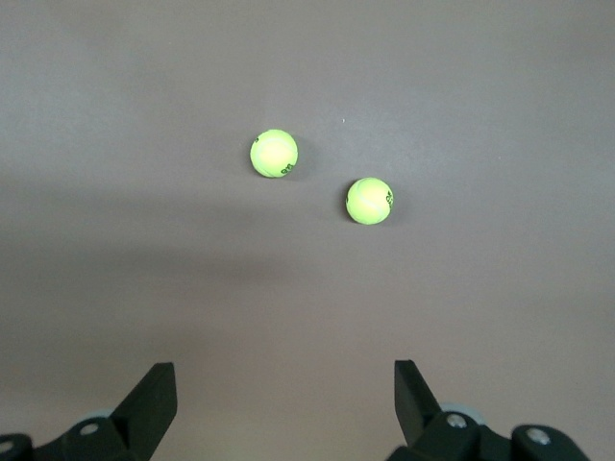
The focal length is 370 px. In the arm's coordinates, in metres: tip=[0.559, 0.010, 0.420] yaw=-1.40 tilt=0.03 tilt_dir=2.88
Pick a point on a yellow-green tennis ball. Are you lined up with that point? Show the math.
Yellow-green tennis ball: at (274, 153)
Where the gripper would land: (303, 230)
Gap right in the image ≈ -0.038 m
Gap up in the image ≈ 0.117 m
Image right, in the arm's axes = (cos(yaw), sin(yaw)) = (cos(-1.40), sin(-1.40)) = (0.170, -0.985)
Image up, in the arm's axes = (-sin(yaw), cos(yaw)) = (0.985, 0.170)
Move = gap right × image right + gap up × image up = -0.038 × (0.170, -0.985) + 0.117 × (0.985, 0.170) = (0.109, 0.057) m
Goal = tip + move = (0.559, 0.010) + (0.109, 0.057) = (0.668, 0.067) m
Length of the move = √(0.109² + 0.057²) = 0.123 m
Lined up (within 0.02 m)? 0.123 ≥ 0.02, so no
